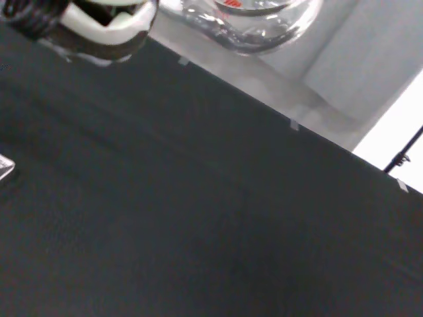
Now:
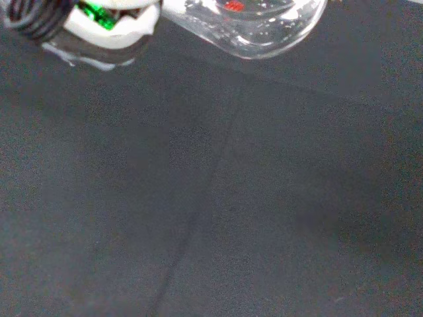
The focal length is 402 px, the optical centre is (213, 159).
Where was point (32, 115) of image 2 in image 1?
[95, 197]
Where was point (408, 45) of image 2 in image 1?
[346, 185]
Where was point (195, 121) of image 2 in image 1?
[217, 223]
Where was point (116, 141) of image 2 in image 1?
[164, 232]
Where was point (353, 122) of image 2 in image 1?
[321, 243]
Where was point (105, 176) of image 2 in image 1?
[160, 263]
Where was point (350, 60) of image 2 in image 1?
[312, 190]
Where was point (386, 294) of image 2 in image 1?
out of view
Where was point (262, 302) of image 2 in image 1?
out of view
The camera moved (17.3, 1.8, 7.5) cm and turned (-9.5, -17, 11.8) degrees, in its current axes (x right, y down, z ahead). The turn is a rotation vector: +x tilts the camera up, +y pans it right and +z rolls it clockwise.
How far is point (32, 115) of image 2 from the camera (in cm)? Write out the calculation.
Match in image 1: (95, 197)
Lens distortion: small
With the camera's turn undone = (95, 197) rotated by (9.5, 17, -11.8) degrees = (220, 140)
Shift in x = 220 - 32 = 188 px
Pixels from centre = 220 - 213 = 7 px
Depth = (focal length * move right - pixels from centre * move ahead) / shift = (402 * 17.3 - 7 * 7.5) / 188 = (6954.6 - 52.5) / 188 = 6902.1 / 188 = 36.7 cm
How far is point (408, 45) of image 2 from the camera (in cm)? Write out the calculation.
Match in image 1: (346, 185)
Lens distortion: small
With the camera's turn undone = (346, 185) rotated by (9.5, 17, -11.8) degrees = (495, 70)
Shift in x = 495 - 408 = 87 px
Pixels from centre = 495 - 213 = 282 px
Depth = (focal length * move right - pixels from centre * move ahead) / shift = (402 * 17.3 - 282 * 7.5) / 87 = (6954.6 - 2115) / 87 = 4839.6 / 87 = 55.6 cm
